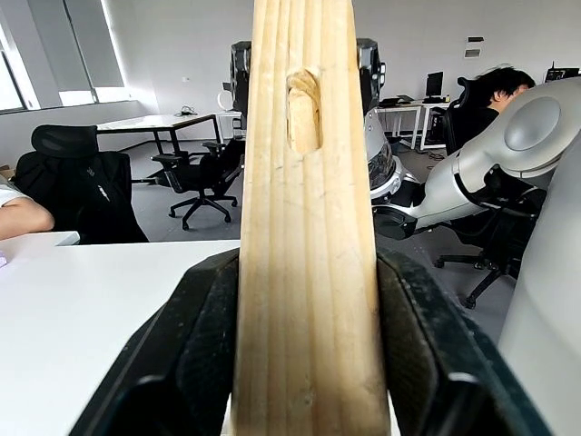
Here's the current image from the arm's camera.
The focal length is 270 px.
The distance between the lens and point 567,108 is 9 inches.
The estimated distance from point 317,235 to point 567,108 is 11 inches.
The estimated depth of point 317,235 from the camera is 3 inches.
